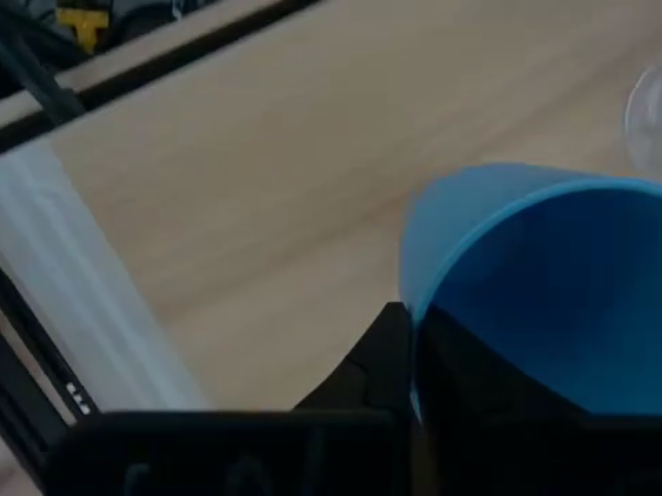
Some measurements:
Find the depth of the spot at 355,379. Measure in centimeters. 6.8 cm
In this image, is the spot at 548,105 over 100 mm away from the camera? yes
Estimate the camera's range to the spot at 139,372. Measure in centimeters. 23.4 cm
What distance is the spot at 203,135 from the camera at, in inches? 8.6 in
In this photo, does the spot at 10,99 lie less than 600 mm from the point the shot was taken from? yes
